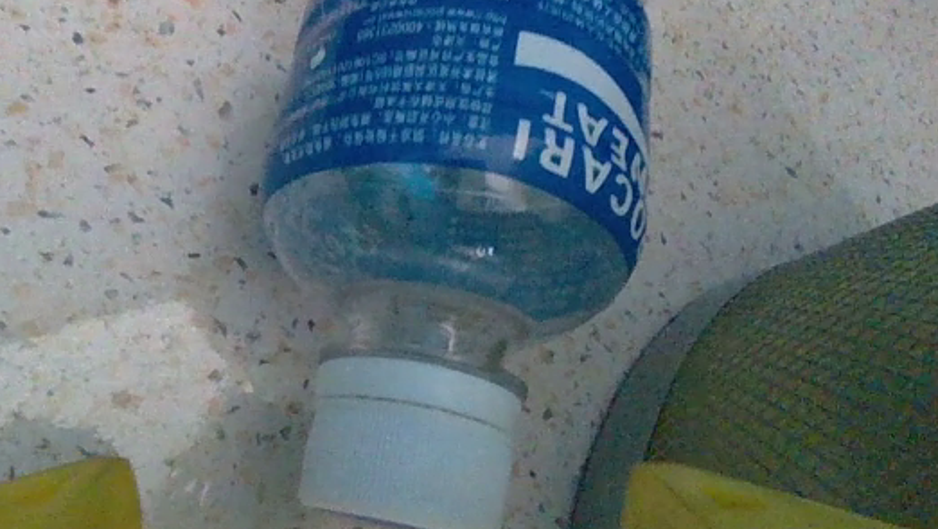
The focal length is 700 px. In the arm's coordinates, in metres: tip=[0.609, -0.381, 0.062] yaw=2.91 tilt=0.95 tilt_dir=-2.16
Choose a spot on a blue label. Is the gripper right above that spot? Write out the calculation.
Blue label: pixel (468, 42)
Going straight down, the gripper lands at: (379, 495)
Offset right in the image ~ 0.001 m
Offset up in the image ~ 0.057 m
Image right, in the arm's axes = (cos(yaw), sin(yaw)) = (cos(2.91), sin(2.91)) = (-0.973, 0.230)
Image up, in the arm's axes = (-sin(yaw), cos(yaw)) = (-0.230, -0.973)
Move = offset right * image right + offset up * image up = 0.001 * (-0.973, 0.230) + 0.057 * (-0.230, -0.973) = (-0.014, -0.055) m
Goal = tip + move = (0.609, -0.381) + (-0.014, -0.055) = (0.595, -0.436) m
Length of the move = sqrt((-0.014)**2 + (-0.055)**2) = 0.057 m
Lined up (within 0.02 m)? 0.057 >= 0.02, so no
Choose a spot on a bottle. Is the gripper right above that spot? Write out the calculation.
Bottle: pixel (455, 168)
Going straight down, the gripper lands at: (379, 495)
Offset right in the image ~ 0.000 m
Offset up in the image ~ 0.039 m
Image right, in the arm's axes = (cos(yaw), sin(yaw)) = (cos(2.91), sin(2.91)) = (-0.973, 0.230)
Image up, in the arm's axes = (-sin(yaw), cos(yaw)) = (-0.230, -0.973)
Move = offset right * image right + offset up * image up = 0.000 * (-0.973, 0.230) + 0.039 * (-0.230, -0.973) = (-0.009, -0.038) m
Goal = tip + move = (0.609, -0.381) + (-0.009, -0.038) = (0.600, -0.419) m
Length of the move = sqrt((-0.009)**2 + (-0.038)**2) = 0.039 m
Lined up (within 0.02 m)? 0.039 >= 0.02, so no
